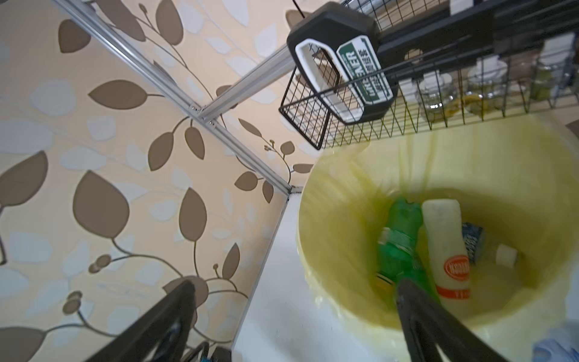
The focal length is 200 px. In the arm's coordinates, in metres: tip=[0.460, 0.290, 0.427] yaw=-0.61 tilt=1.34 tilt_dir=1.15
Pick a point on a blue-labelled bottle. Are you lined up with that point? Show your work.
Blue-labelled bottle: at (471, 238)
Going straight down, the gripper lands at: (388, 337)
Error right in the picture: about 0.102 m
Error up in the picture: about 0.144 m
Picture right, in the arm's axes = (cos(yaw), sin(yaw)) = (cos(-0.61), sin(-0.61)) = (0.820, -0.573)
Picture up, in the arm's axes = (-sin(yaw), cos(yaw)) = (0.573, 0.820)
Move = error right * picture right + error up * picture up = 0.102 * (0.820, -0.573) + 0.144 * (0.573, 0.820) = (0.166, 0.060) m
New position = tip + move = (0.460, 0.290) + (0.166, 0.060) = (0.626, 0.350) m
Distance to move = sqrt(0.166^2 + 0.060^2) = 0.177 m
Lined up (within 0.02 m)? 0.177 >= 0.02, so no
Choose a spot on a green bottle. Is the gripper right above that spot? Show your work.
Green bottle: at (399, 238)
Going straight down, the gripper lands at: (388, 337)
Error right in the picture: about 0.008 m
Error up in the picture: about 0.151 m
Picture right, in the arm's axes = (cos(yaw), sin(yaw)) = (cos(-0.61), sin(-0.61)) = (0.820, -0.573)
Picture up, in the arm's axes = (-sin(yaw), cos(yaw)) = (0.573, 0.820)
Move = error right * picture right + error up * picture up = 0.008 * (0.820, -0.573) + 0.151 * (0.573, 0.820) = (0.093, 0.119) m
New position = tip + move = (0.460, 0.290) + (0.093, 0.119) = (0.553, 0.409) m
Distance to move = sqrt(0.093^2 + 0.119^2) = 0.151 m
Lined up (within 0.02 m)? 0.151 >= 0.02, so no
